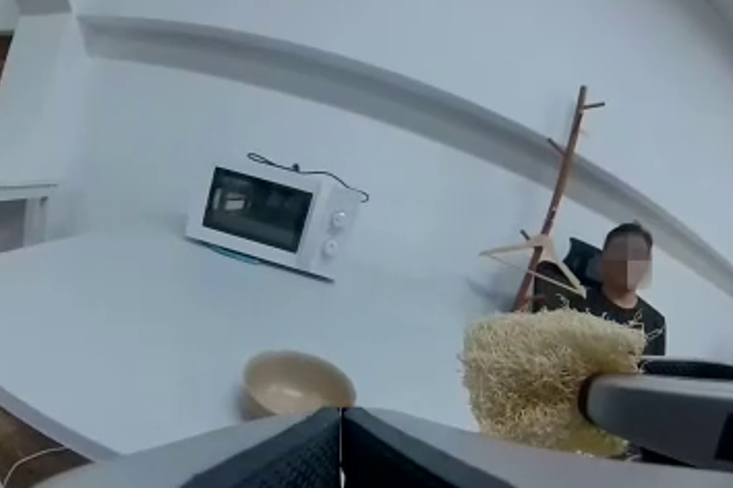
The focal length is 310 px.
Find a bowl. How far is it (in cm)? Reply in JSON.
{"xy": [284, 381], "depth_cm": 33.0}
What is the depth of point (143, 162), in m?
1.23
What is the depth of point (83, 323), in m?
0.33
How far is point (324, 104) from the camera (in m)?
1.19
